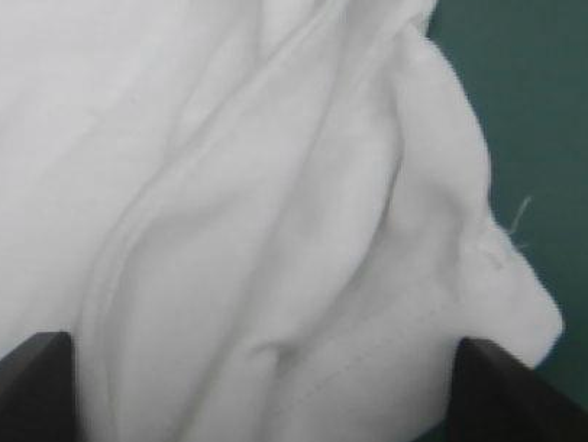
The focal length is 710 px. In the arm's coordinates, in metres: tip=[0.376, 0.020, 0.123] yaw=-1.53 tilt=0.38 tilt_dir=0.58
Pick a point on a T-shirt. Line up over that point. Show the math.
T-shirt: pixel (158, 122)
Going straight down, the gripper lands at: (292, 339)
Gap right in the picture ≈ -0.030 m
Gap up in the picture ≈ 0.046 m
Picture right, in the arm's axes = (cos(yaw), sin(yaw)) = (cos(-1.53), sin(-1.53)) = (0.041, -0.999)
Picture up, in the arm's axes = (-sin(yaw), cos(yaw)) = (0.999, 0.041)
Move = gap right × picture right + gap up × picture up = -0.030 × (0.041, -0.999) + 0.046 × (0.999, 0.041) = (0.045, 0.032) m
Goal = tip + move = (0.376, 0.020) + (0.045, 0.032) = (0.421, 0.052) m
Length of the move = √(0.045² + 0.032²) = 0.055 m
Lined up before moving (within 0.02 m)? 0.055 ≥ 0.02, so no
